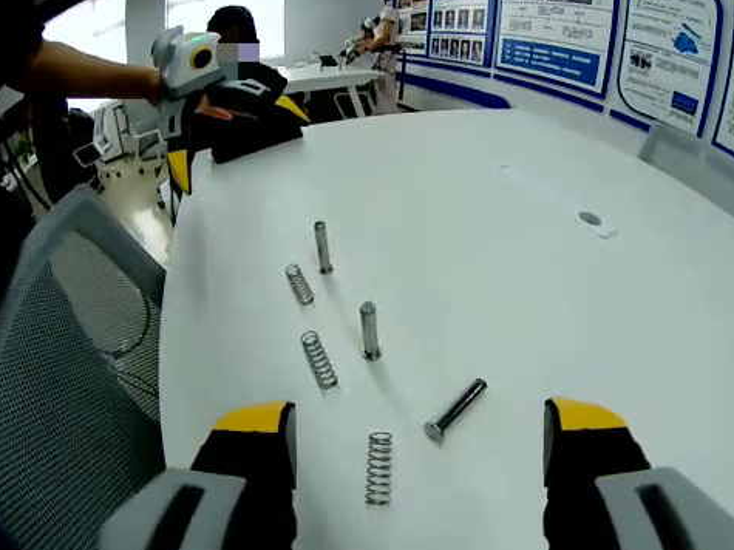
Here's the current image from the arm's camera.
Okay, pixel 214,234 versus pixel 269,59: which one's closer to the camera? Answer: The nearer one is pixel 214,234.
which is nearer, pixel 516,269 or pixel 632,428 Answer: Pixel 632,428 is closer.
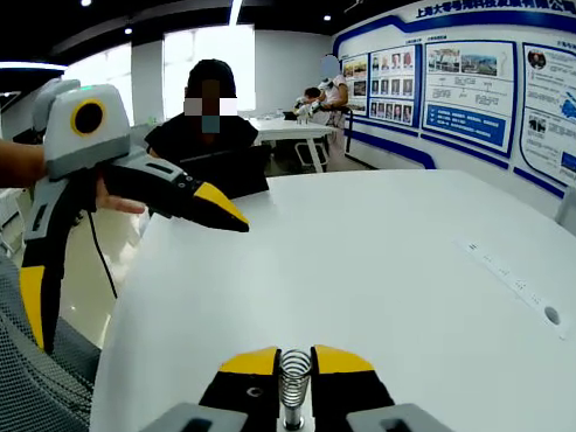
Okay, pixel 291,118 versus pixel 462,65: which one's closer to the camera? Answer: The nearer one is pixel 462,65.
which is nearer, pixel 193,388 or pixel 374,276 Answer: Pixel 193,388 is closer.
